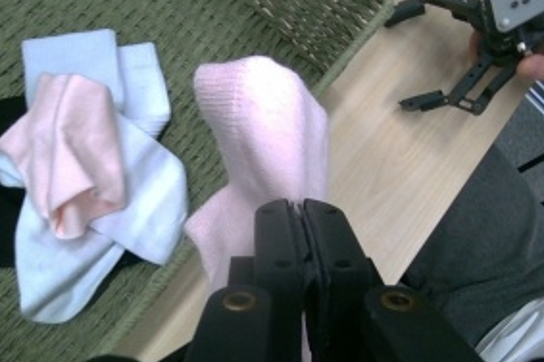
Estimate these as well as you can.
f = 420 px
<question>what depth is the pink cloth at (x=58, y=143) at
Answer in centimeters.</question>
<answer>around 26.5 cm</answer>
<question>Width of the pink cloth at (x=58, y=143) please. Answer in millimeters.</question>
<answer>around 73 mm</answer>
